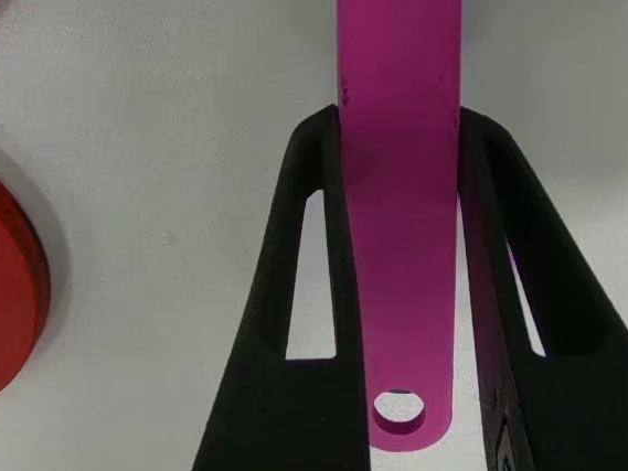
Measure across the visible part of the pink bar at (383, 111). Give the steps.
Actual size ≈ 1.9 cm
Edge pixels: (339, 111), (459, 111)
Size in the image = 459 − 339 = 120 px
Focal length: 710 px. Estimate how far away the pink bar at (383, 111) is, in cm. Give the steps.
Depth = focal length × actual size ÷ size in the image = 710 × 1.9 ÷ 120 = 11.2 cm
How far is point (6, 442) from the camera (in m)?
0.17
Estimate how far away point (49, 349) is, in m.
0.16
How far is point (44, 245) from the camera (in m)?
0.15
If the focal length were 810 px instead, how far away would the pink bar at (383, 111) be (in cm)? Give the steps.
Depth = focal length × actual size ÷ size in the image = 810 × 1.9 ÷ 120 = 12.8 cm
